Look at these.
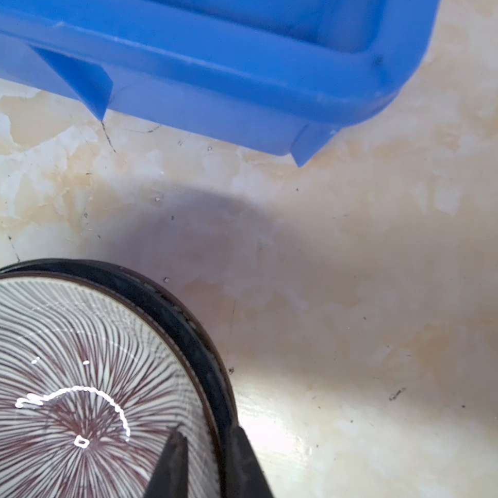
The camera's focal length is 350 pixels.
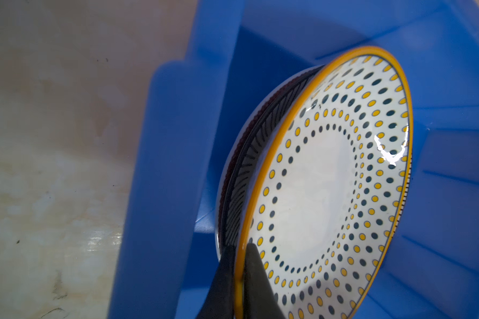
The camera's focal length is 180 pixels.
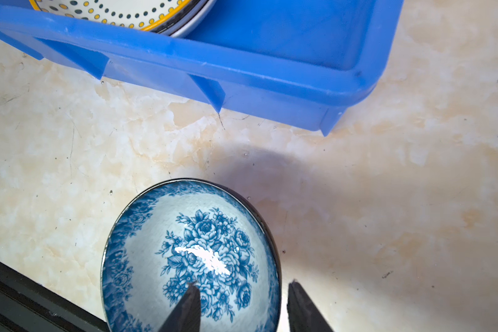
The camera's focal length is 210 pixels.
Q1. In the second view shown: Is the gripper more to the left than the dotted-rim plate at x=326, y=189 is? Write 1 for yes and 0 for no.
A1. 1

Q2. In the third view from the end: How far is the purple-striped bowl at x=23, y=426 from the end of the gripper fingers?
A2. 78 millimeters in a straight line.

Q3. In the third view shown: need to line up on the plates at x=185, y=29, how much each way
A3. Move 46 millimeters left and 112 millimeters up.

